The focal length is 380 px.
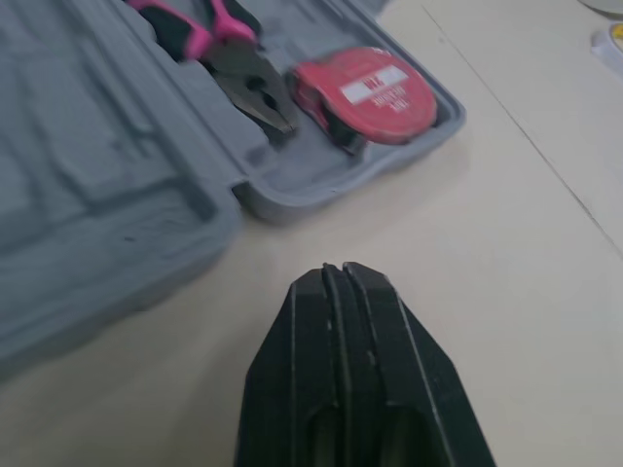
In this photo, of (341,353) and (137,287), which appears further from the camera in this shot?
(137,287)

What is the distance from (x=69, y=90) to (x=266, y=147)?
0.078 m

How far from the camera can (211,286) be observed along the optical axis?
0.137 meters

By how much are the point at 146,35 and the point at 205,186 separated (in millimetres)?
83

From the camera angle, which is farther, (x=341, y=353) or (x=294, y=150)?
(x=294, y=150)

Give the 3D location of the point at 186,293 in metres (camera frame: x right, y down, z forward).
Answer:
(-0.045, 0.021, 0.134)

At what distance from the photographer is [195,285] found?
0.136 meters

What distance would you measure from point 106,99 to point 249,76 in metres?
0.060

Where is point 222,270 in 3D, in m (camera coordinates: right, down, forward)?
(-0.033, 0.014, 0.141)

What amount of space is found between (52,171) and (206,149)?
0.053m

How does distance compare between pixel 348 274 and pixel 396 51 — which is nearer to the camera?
pixel 348 274

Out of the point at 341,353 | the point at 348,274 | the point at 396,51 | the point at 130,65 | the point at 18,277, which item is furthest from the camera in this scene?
the point at 396,51

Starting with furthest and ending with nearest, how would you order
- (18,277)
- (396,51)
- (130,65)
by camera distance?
(396,51) → (130,65) → (18,277)

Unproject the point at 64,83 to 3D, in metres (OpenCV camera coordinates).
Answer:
(-0.097, -0.059, 0.148)

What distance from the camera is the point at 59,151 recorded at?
13.4cm

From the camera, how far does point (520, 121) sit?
0.249m

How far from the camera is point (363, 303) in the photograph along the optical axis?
0.072m

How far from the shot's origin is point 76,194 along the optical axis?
129 mm

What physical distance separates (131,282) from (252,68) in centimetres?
11.0

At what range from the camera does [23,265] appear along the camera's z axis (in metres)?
0.118

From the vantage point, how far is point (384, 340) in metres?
0.064

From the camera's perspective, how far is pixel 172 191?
140 mm

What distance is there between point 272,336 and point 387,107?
140 mm
